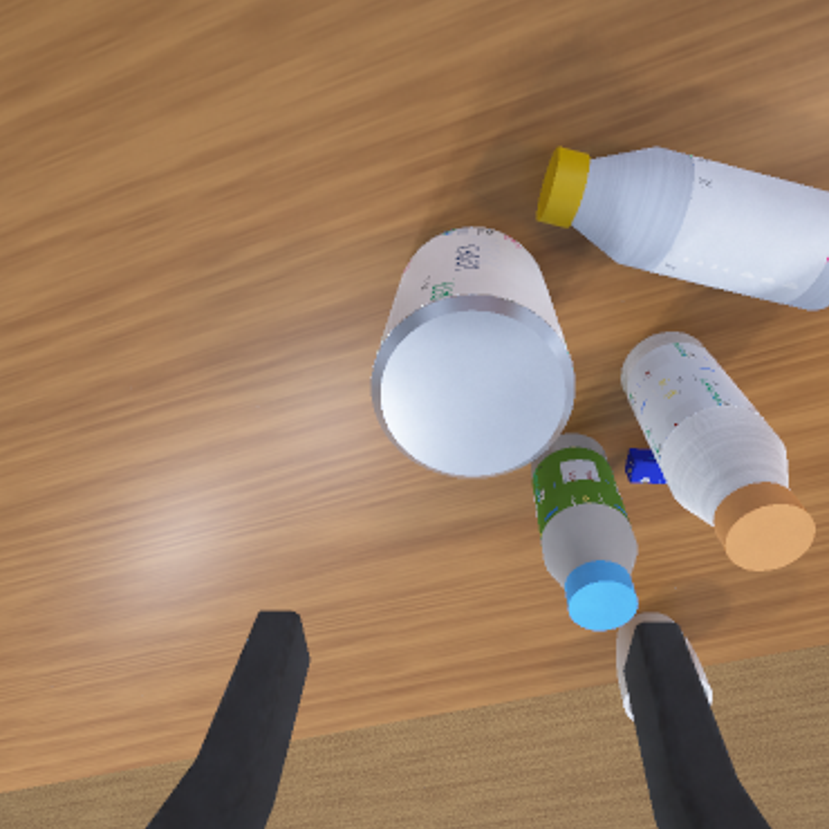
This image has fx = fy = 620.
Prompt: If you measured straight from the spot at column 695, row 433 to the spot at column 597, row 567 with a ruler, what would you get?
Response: about 7 centimeters

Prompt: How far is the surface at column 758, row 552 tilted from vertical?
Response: about 90 degrees

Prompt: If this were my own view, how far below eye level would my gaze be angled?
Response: about 61 degrees

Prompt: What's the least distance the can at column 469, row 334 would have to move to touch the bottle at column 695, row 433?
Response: about 5 centimeters

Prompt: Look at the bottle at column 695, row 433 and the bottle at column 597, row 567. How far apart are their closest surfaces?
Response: about 3 centimeters

